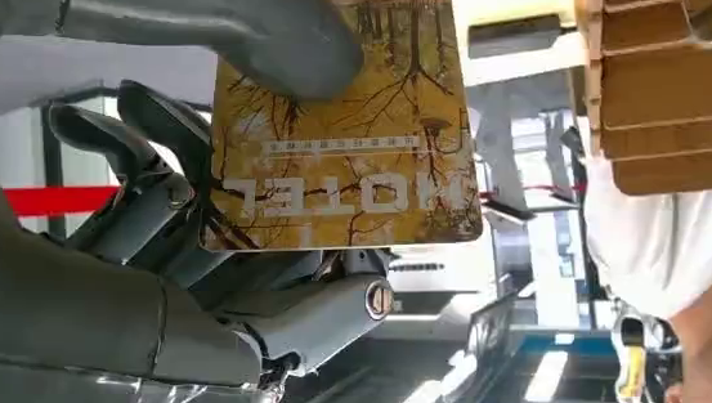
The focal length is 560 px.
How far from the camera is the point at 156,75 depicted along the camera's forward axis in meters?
3.127

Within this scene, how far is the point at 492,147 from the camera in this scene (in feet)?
12.044

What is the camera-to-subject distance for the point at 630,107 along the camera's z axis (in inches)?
9.21

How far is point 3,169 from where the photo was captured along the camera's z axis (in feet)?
10.961

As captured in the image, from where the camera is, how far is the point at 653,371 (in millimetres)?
1962

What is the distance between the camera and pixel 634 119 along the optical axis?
0.766 feet
